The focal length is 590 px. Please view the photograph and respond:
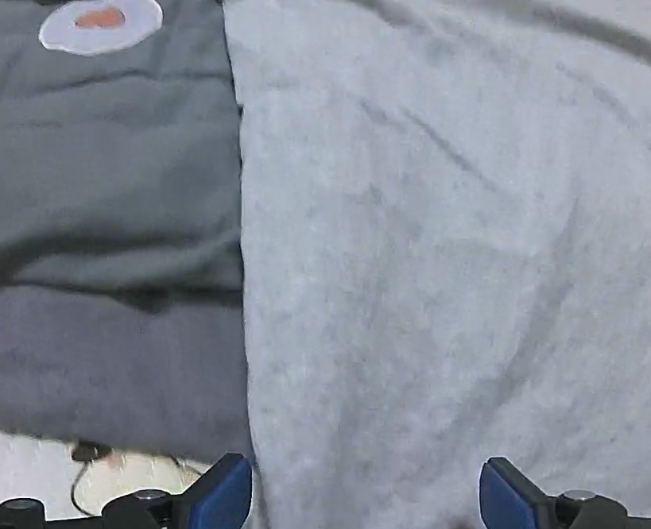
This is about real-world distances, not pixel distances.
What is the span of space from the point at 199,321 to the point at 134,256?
0.107 ft

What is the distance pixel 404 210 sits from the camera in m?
0.221

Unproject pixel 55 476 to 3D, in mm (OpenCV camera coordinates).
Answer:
(-86, 64, 165)

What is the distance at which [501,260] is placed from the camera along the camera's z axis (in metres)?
0.222

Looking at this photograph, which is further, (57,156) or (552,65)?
(552,65)

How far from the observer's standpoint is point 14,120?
0.227m

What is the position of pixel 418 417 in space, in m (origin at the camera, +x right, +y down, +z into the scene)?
(0.029, 0.048, 0.180)

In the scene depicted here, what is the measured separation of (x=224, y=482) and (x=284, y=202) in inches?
4.38

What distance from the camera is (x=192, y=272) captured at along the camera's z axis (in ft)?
0.668

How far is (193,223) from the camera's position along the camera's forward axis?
0.208 m

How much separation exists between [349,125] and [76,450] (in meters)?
0.161

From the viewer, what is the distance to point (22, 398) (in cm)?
17.5

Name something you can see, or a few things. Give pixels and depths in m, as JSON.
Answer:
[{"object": "light grey cotton T-shirt", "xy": [493, 213], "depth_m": 0.235}]

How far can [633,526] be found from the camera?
8.5 cm

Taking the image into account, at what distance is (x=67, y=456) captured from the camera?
170mm

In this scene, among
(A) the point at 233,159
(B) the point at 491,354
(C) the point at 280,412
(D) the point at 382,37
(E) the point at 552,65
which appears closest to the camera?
(C) the point at 280,412

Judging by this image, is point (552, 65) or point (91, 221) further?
point (552, 65)

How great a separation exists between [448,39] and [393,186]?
143 millimetres
